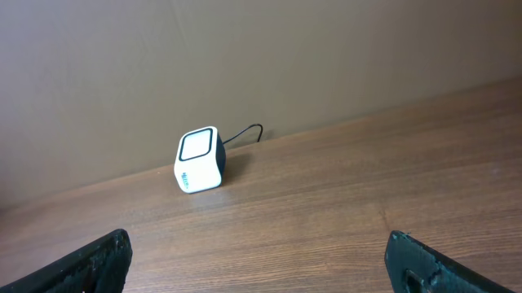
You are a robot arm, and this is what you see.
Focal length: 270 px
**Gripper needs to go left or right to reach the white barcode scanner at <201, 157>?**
Left

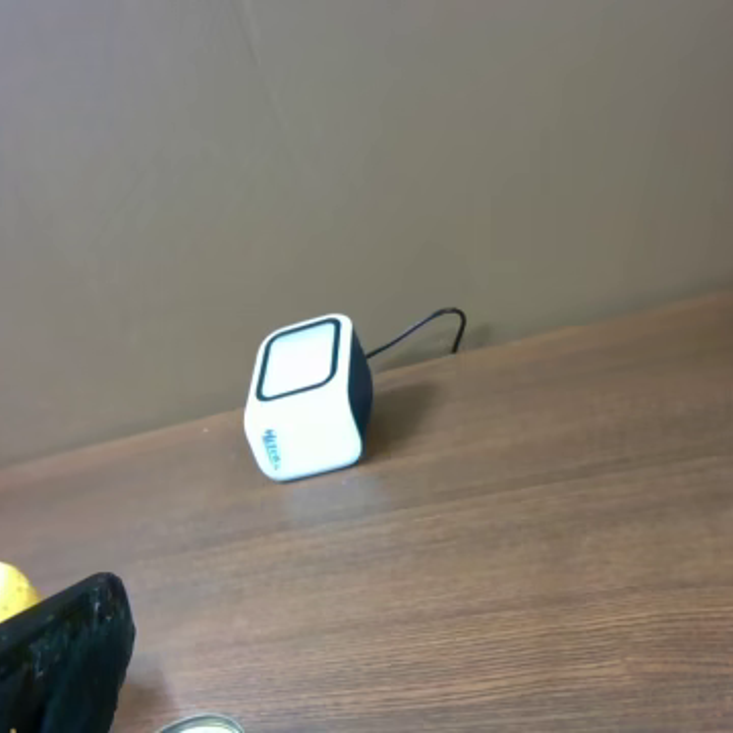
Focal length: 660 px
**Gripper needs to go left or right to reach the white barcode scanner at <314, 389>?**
Left

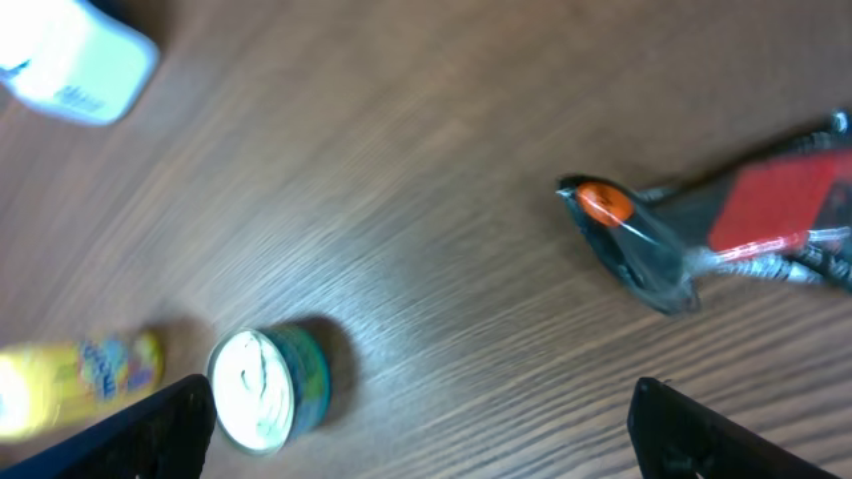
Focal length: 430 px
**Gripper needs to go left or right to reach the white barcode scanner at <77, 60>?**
Left

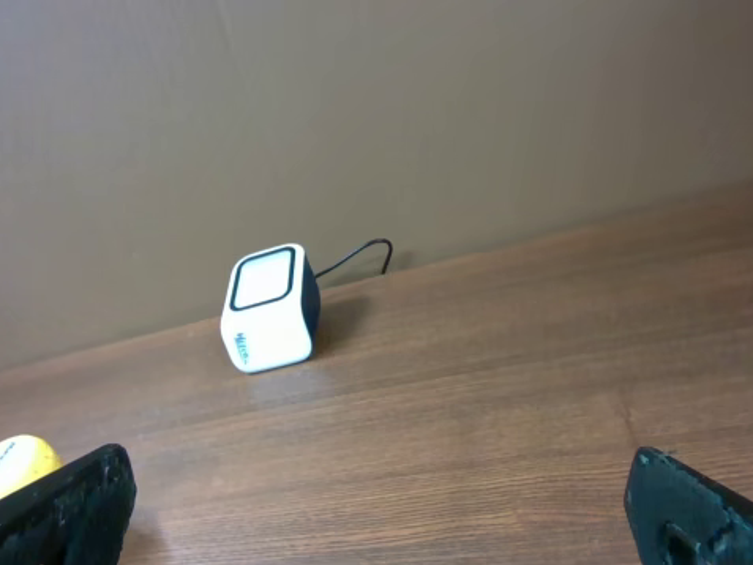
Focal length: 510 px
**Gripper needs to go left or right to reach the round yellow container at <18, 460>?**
Left

